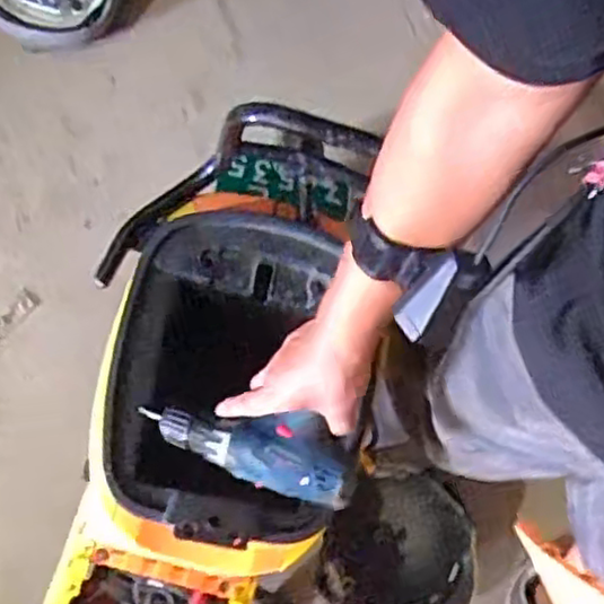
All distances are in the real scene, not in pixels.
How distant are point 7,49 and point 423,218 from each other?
4.112ft

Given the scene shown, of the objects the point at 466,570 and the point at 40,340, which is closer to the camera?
the point at 466,570

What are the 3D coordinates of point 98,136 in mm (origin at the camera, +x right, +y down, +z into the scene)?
(-412, -337, 1534)

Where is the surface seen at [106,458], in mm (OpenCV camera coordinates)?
(-186, 149, 724)

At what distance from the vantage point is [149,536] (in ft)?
2.378

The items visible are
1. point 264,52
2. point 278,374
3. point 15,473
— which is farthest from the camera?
point 264,52

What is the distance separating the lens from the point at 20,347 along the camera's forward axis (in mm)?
1382

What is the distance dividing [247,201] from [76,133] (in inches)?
34.27

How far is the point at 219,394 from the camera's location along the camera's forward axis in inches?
29.94

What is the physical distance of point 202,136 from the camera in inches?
61.96

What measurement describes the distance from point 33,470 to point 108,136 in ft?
2.206

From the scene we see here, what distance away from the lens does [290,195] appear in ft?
2.983

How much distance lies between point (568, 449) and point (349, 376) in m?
0.195

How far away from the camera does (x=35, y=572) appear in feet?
4.577

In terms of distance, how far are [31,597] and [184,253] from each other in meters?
0.956

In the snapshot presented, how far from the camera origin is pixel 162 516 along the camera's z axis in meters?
0.716

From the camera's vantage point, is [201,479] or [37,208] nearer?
[201,479]

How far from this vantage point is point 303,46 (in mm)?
1594

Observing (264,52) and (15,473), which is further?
(264,52)

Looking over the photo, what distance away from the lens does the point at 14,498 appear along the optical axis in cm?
138.4

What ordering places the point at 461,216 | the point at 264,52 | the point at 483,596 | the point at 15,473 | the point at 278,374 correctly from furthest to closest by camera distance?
the point at 264,52 → the point at 15,473 → the point at 483,596 → the point at 278,374 → the point at 461,216

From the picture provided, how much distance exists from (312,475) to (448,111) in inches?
13.67

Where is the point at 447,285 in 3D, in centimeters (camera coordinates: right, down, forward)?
(9.3, -1.1, 49.6)
